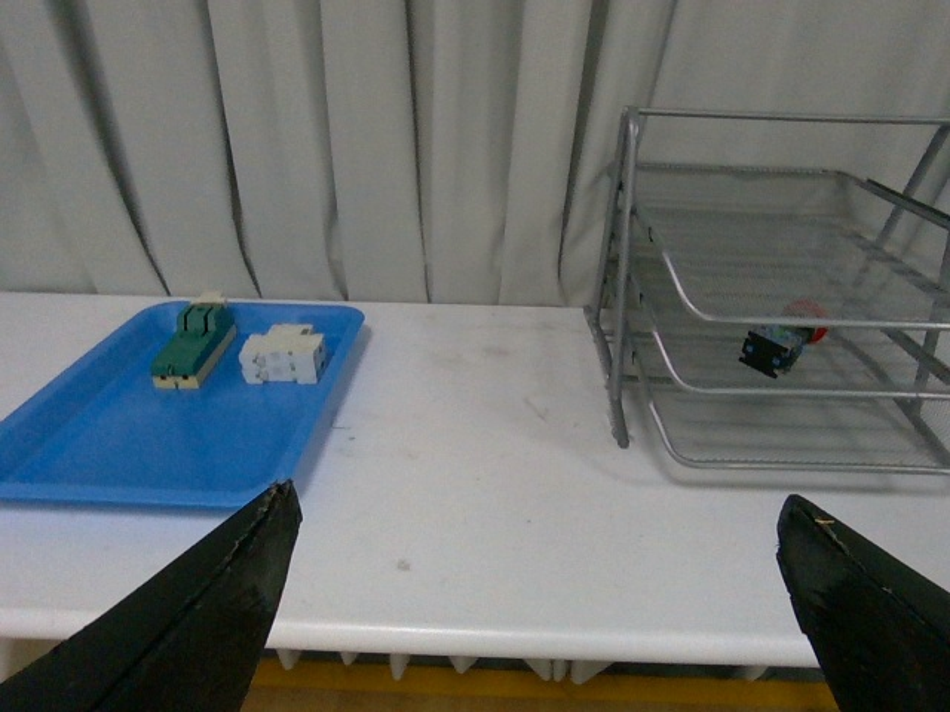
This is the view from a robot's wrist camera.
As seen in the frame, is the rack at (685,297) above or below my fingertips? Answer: Above.
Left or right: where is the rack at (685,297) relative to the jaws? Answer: Right.
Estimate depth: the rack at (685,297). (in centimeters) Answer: Approximately 40.0 centimetres.
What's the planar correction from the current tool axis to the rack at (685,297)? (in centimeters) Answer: 13.4 centimetres to the right, then 9.1 centimetres down.
